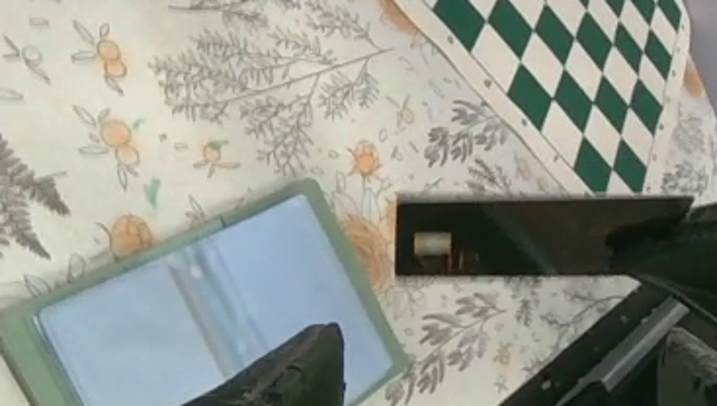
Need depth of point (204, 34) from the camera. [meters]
0.408
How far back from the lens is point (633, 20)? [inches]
27.5
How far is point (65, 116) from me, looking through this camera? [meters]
0.353
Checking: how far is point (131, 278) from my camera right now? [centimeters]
34.0
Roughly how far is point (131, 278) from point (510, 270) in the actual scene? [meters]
0.158
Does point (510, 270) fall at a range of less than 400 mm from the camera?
Yes
